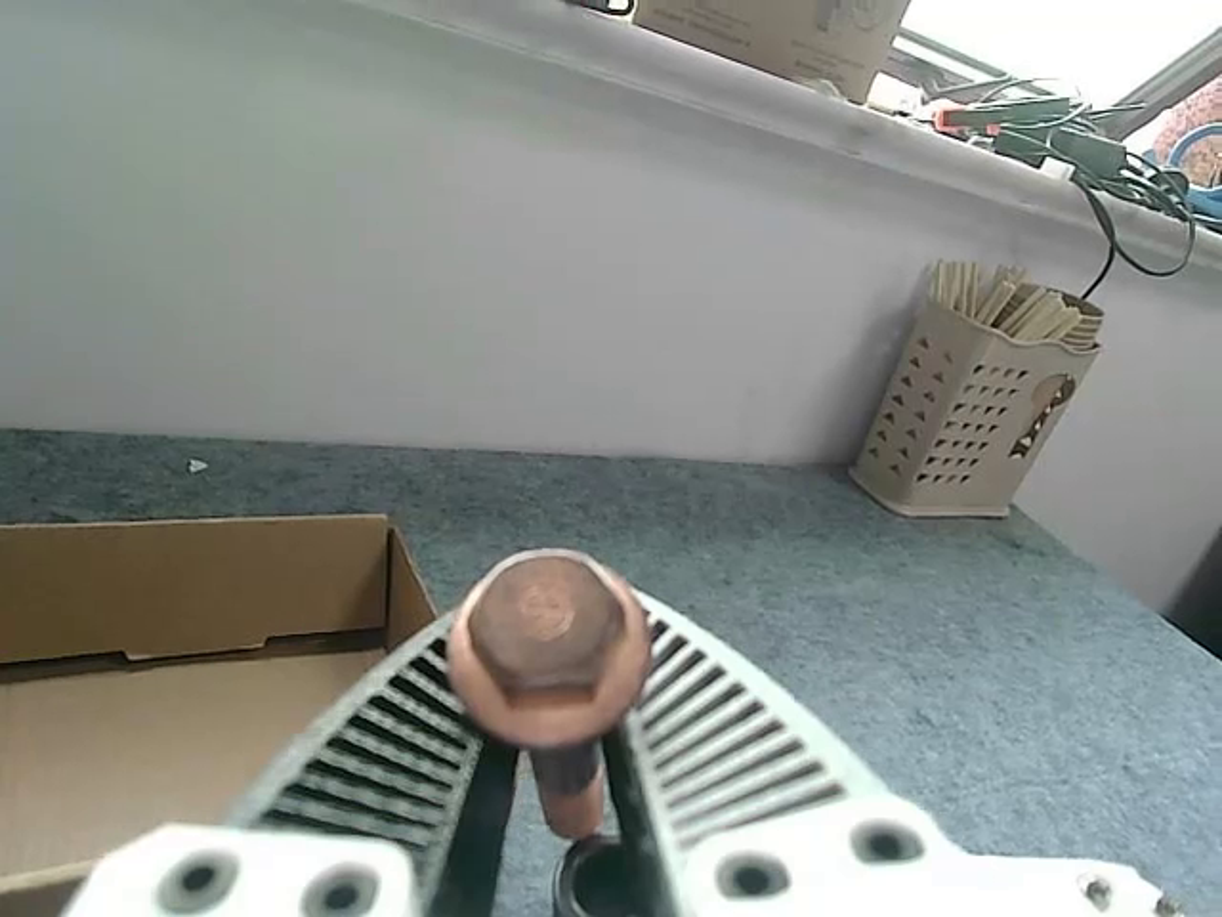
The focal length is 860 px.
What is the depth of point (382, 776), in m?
0.089
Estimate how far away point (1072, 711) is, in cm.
51.1
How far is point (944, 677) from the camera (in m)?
0.500
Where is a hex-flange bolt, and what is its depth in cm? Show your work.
Position in the image: (548, 635)
Endpoints: (449, 656), (625, 712)
Span in the image = √((625 − 449)² + (712 − 656)²) = 185 px
True span ≈ 2.2 cm
Depth = focal length × true span ÷ span in the image = 860 × 2.2 ÷ 185 = 10.2 cm
